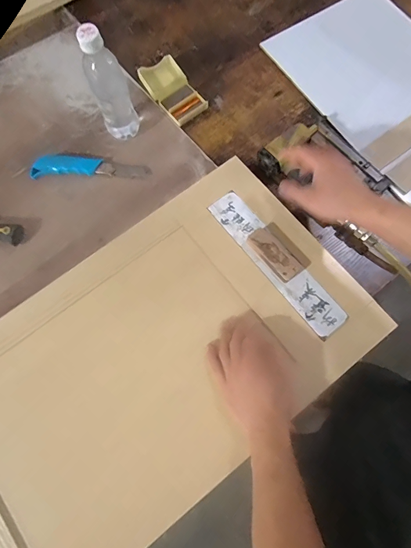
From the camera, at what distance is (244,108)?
654mm

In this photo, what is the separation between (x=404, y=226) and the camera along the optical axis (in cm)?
39.5

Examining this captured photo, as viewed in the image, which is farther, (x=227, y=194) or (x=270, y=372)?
(x=227, y=194)

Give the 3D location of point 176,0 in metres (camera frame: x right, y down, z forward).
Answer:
(-0.063, -0.598, 0.731)

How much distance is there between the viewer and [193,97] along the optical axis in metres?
0.649

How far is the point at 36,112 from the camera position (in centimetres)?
62.9

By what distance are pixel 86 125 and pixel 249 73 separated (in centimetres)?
33.7

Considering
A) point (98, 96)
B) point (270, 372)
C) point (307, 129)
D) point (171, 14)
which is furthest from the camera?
point (171, 14)

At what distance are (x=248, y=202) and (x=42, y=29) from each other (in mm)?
575

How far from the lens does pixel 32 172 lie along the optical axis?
608mm

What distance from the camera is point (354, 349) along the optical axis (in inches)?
19.72

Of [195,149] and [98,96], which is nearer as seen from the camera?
[98,96]

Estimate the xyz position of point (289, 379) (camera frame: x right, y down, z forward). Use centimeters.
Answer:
(12.0, 15.2, 48.0)

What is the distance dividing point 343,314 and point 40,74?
712mm

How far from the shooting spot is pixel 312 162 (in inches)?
18.47

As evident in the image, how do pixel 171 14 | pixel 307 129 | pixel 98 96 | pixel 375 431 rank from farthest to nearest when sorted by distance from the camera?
pixel 171 14
pixel 307 129
pixel 98 96
pixel 375 431

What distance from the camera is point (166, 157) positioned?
0.628 m

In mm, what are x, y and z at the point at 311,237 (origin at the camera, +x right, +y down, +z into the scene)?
(175, -60, 554)

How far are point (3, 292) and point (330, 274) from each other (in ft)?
1.767

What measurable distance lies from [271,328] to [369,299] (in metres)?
0.161

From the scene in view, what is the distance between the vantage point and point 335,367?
19.45 inches

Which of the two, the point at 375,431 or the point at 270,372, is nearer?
the point at 375,431

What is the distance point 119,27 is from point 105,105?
0.297 metres
